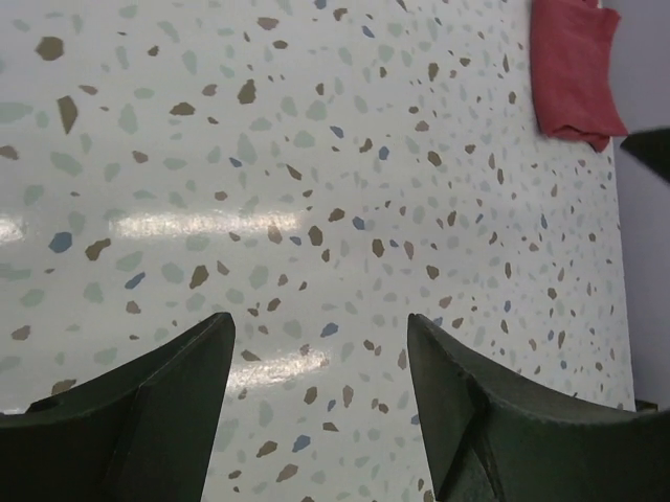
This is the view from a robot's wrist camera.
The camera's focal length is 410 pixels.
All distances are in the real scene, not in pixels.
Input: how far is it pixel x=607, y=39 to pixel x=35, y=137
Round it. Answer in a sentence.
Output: The Euclidean distance from pixel x=607, y=39 to pixel x=35, y=137 measures 0.75 m.
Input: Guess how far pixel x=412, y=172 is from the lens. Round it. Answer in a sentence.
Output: Pixel x=412, y=172 appears at a camera distance of 0.44 m.
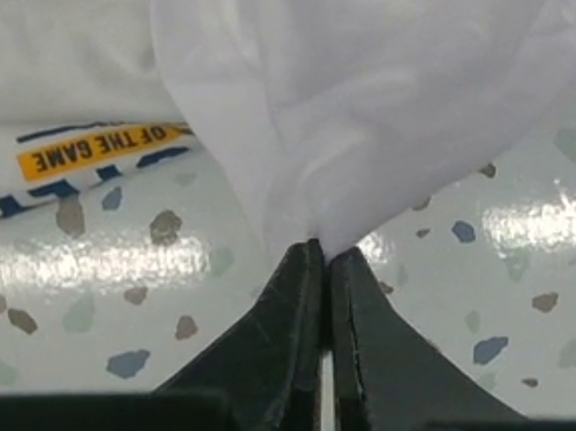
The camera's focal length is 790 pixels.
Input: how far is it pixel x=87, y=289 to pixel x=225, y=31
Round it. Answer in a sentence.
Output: The Euclidean distance from pixel x=87, y=289 to pixel x=225, y=31 measures 0.17 m.
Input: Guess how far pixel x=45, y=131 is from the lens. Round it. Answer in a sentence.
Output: Pixel x=45, y=131 appears at a camera distance of 0.30 m.
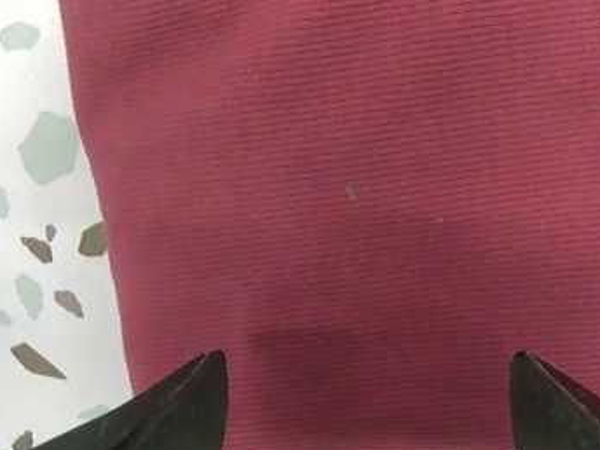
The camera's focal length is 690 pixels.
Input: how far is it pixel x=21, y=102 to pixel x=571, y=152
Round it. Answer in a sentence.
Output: The Euclidean distance from pixel x=21, y=102 to pixel x=571, y=152 measures 0.14 m.
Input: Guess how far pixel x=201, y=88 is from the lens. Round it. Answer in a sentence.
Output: Pixel x=201, y=88 appears at a camera distance of 0.16 m.
